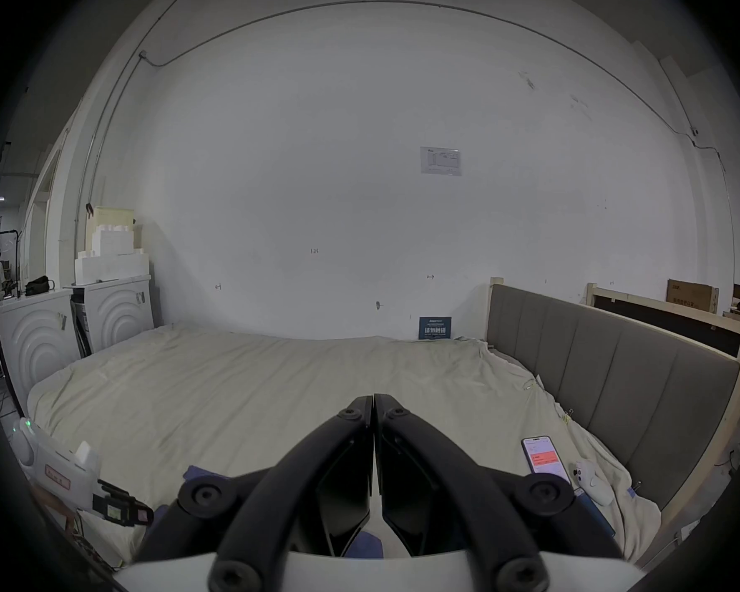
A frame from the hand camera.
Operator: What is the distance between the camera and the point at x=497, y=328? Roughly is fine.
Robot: 99 cm
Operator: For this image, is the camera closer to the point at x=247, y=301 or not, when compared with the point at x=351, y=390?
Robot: No
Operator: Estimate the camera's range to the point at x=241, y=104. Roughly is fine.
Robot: 107 cm
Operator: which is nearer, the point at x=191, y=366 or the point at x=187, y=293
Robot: The point at x=191, y=366
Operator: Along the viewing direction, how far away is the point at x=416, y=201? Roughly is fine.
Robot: 114 cm
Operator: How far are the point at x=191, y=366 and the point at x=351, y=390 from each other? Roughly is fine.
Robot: 66 cm
